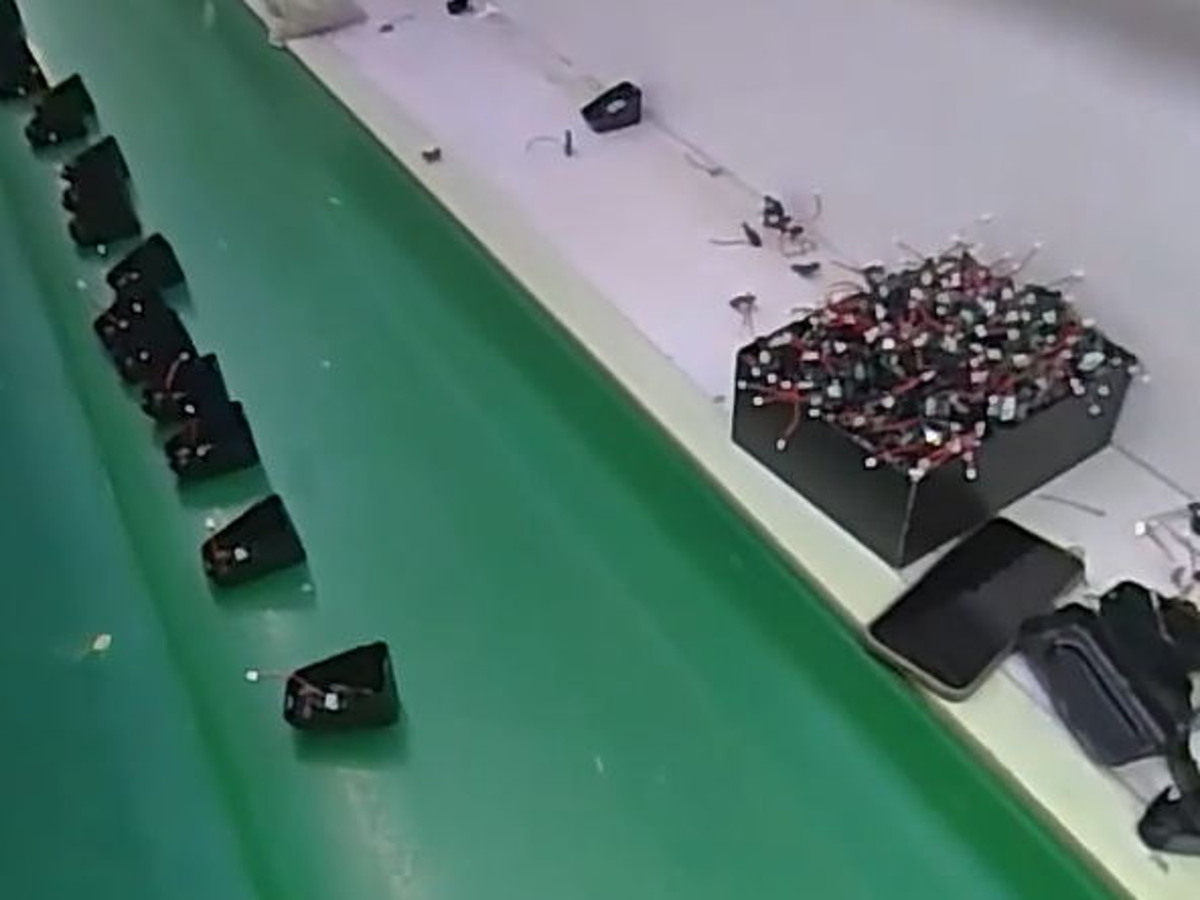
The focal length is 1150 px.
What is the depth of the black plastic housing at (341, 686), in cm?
71.8
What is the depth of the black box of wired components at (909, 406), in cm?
84.2
